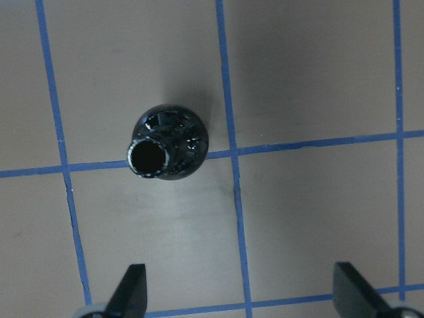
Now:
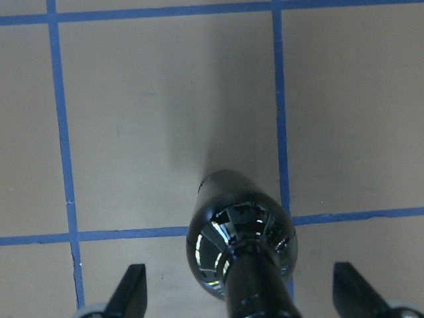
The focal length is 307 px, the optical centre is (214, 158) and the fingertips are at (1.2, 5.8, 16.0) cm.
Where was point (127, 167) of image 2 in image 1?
[104, 111]
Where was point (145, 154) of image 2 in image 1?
[117, 99]
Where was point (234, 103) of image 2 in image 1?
[186, 56]
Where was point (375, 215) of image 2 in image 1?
[305, 145]
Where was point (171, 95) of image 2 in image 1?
[136, 50]
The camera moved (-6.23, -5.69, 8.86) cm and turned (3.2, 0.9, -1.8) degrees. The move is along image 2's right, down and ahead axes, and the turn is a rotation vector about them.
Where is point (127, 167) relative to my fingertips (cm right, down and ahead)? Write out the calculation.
Same point in image 1: (104, 111)
Lens distortion: small
Without the rotation = (104, 111) rotated by (-3.2, -0.9, 1.8) degrees = (101, 125)
Shift in y = 125 − 167 = -42 px
Pixels from centre = 125 − 158 = -33 px
Depth = (focal length × move down − pixels from centre × move ahead) ÷ shift = (307 × (-5.69) − (-33) × 8.86) ÷ (-42) = (-1746.83 − (-292.38)) ÷ (-42) = -1454.45 ÷ (-42) = 34.6 cm
Right of the camera = (x − centre x) × depth ÷ focal length = (127 − 214) × 34.6 ÷ 307 = -9.8 cm
Down from the camera = (y − centre y) × depth ÷ focal length = (167 − 158) × 34.6 ÷ 307 = 1.0 cm
Offset = (right, down, depth) − fingertips = (-9.8, 1.0, 34.6) − (1.2, 5.8, 16.0) = (-11.0, -4.8, 18.6) cm
Is that point where the fingertips would close? no
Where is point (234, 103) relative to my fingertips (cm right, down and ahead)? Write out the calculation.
Same point in image 1: (186, 56)
Lens distortion: small
Without the rotation = (186, 56) rotated by (-3.2, -0.9, 1.8) degrees = (185, 74)
Shift in x = 185 − 234 = -49 px
Pixels from centre = 185 − 214 = -29 px
Depth = (focal length × move right − pixels from centre × move ahead) ÷ shift = (307 × (-6.23) − (-29) × 8.86) ÷ (-49) = (-1912.61 − (-256.94)) ÷ (-49) = -1655.67 ÷ (-49) = 33.8 cm
Right of the camera = (x − centre x) × depth ÷ focal length = (234 − 214) × 33.8 ÷ 307 = 2.2 cm
Down from the camera = (y − centre y) × depth ÷ focal length = (103 − 158) × 33.8 ÷ 307 = -6.1 cm
Offset = (right, down, depth) − fingertips = (2.2, -6.1, 33.8) − (1.2, 5.8, 16.0) = (1.0, -11.9, 17.8) cm
Is that point where the fingertips would close? no
